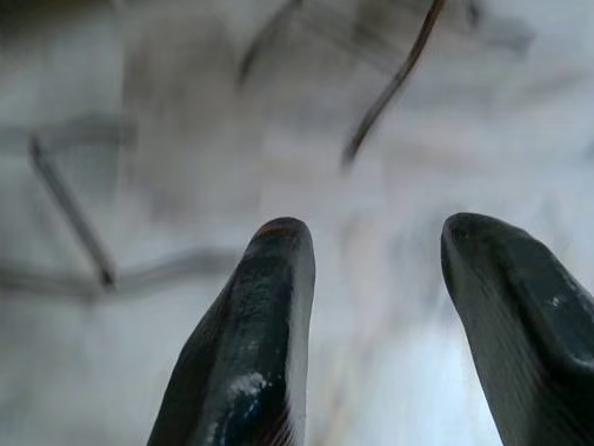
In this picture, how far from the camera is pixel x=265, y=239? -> Around 8.2 cm.
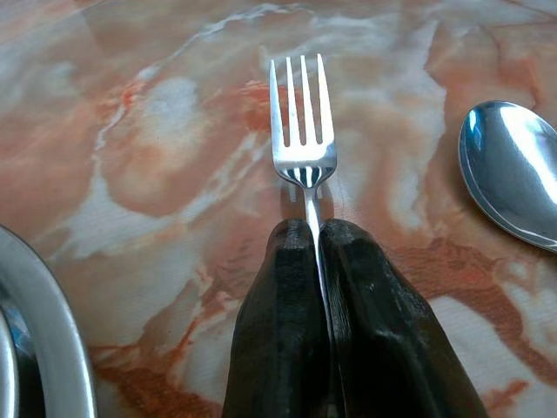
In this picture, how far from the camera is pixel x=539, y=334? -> Around 10.0 cm.
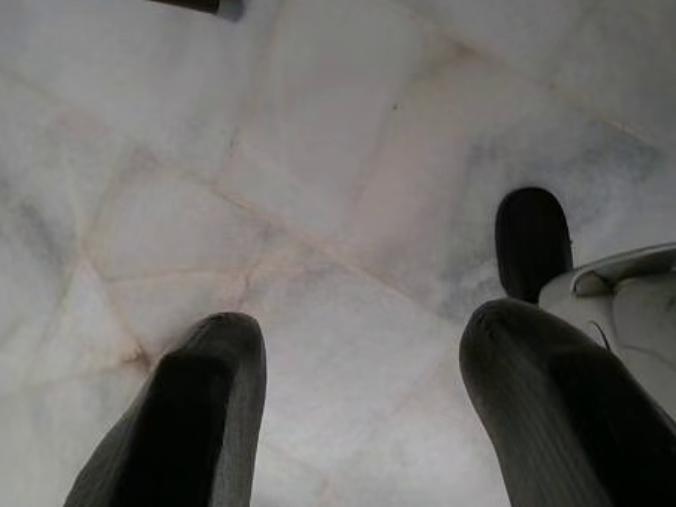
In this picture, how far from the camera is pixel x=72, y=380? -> Around 73.2 cm.
